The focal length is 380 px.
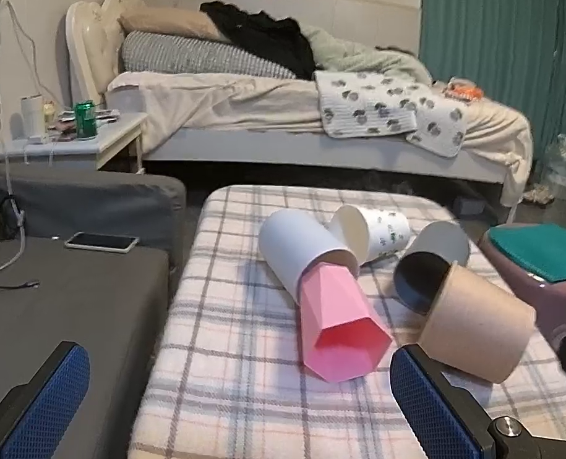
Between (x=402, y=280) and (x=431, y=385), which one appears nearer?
(x=431, y=385)

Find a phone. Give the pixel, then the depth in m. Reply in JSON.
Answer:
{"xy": [101, 242], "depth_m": 0.803}

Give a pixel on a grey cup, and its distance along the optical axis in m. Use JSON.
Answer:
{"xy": [435, 259], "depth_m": 0.356}

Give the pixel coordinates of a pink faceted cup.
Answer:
(339, 324)

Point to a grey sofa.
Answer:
[52,336]

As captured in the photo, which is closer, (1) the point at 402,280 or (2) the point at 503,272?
(1) the point at 402,280

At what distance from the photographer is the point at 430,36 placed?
2714 millimetres

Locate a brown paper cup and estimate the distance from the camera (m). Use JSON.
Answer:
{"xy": [479, 327], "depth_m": 0.264}

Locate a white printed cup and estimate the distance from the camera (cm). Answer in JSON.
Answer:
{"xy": [377, 228], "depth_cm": 41.8}

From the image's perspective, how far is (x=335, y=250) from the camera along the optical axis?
0.34 metres

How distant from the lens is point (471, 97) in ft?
5.43

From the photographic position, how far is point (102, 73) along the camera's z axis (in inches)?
55.50

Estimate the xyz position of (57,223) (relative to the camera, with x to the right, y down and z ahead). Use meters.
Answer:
(-0.545, -0.017, 0.811)

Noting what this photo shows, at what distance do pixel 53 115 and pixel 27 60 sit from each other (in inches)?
9.42

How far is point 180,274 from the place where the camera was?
89.4 cm

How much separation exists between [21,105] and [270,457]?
125.8 centimetres

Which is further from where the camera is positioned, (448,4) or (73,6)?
(448,4)

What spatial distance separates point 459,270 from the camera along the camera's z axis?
0.29 meters

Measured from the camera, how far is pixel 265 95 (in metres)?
1.47

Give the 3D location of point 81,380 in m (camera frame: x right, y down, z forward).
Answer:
(-0.057, 0.044, 0.093)

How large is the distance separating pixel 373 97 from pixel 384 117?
94 millimetres

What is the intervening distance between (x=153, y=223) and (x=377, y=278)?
576 mm

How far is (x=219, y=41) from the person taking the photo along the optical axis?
1.62 meters
